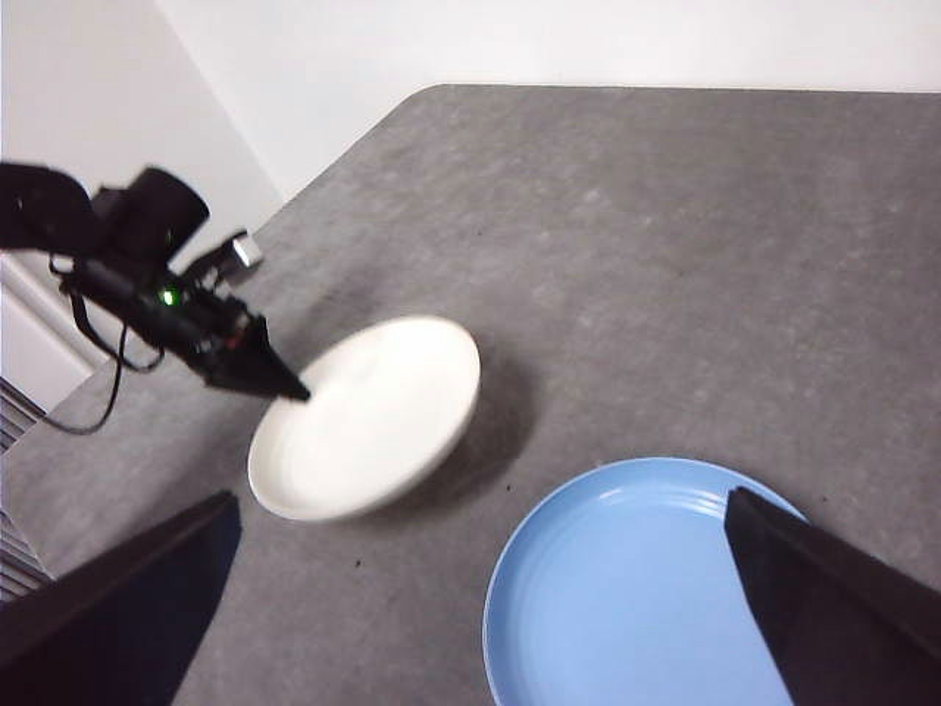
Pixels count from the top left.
The white plate at pixel (387, 411) within 74 cm of the fingers' ends? Reply YES or NO.
Answer: YES.
What is the fingertip distance to the blue plate at pixel (615, 599)? Give it in centimetres.
Answer: 30.9
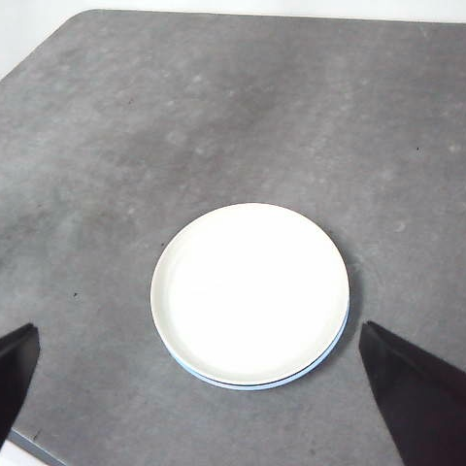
The white plate at pixel (250, 286) within 67 cm of the fingers' ends? Reply YES or NO.
Answer: YES.
